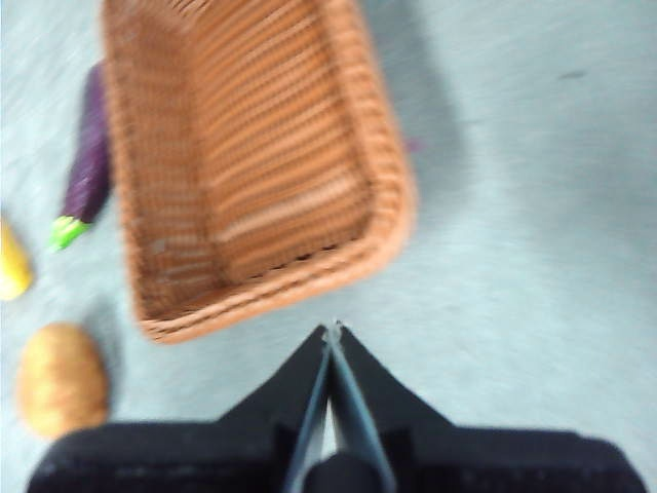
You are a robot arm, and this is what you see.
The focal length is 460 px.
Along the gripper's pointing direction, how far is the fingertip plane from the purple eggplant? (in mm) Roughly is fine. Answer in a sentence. It's 291 millimeters.
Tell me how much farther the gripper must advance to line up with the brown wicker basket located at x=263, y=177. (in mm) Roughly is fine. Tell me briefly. Approx. 212 millimeters.
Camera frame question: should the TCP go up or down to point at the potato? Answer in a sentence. It has to go down to point at the potato.
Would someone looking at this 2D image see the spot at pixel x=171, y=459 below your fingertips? Yes.
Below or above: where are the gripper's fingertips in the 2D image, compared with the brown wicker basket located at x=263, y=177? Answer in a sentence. In the 2D image, the gripper's fingertips are below the brown wicker basket located at x=263, y=177.
